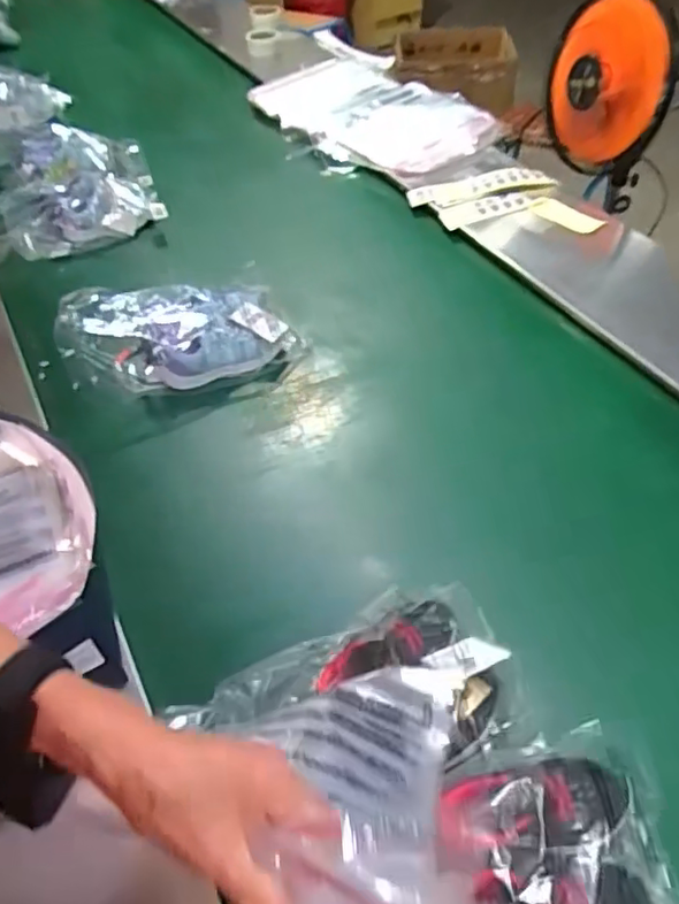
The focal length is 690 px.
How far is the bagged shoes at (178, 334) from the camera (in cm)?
102.3
